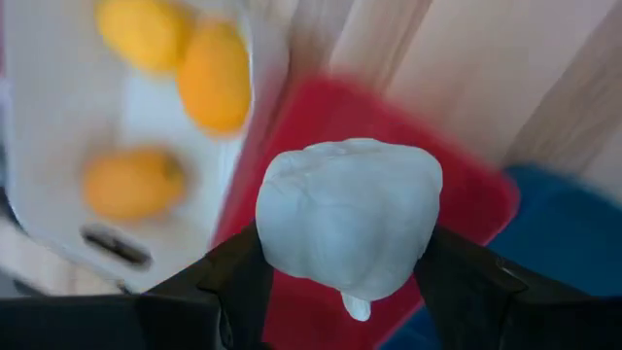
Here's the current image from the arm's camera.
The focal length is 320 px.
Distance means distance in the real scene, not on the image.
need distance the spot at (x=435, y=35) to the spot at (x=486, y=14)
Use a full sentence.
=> Measured point to point, the spot at (x=435, y=35) and the spot at (x=486, y=14) are 1.2 inches apart.
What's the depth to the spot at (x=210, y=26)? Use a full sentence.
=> The spot at (x=210, y=26) is at a depth of 7.0 inches.
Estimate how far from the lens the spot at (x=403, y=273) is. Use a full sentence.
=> The spot at (x=403, y=273) lies at roughly 3.6 inches from the camera.
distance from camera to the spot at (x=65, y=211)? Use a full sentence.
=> The image puts the spot at (x=65, y=211) at a depth of 9.3 inches.
